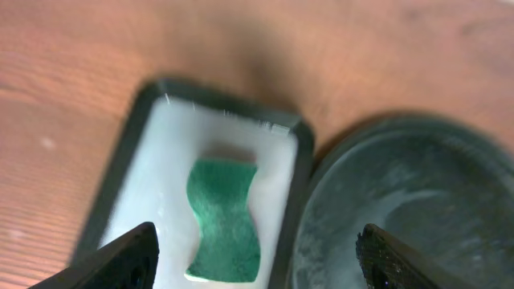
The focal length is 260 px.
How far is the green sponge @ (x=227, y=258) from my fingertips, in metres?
0.163 m
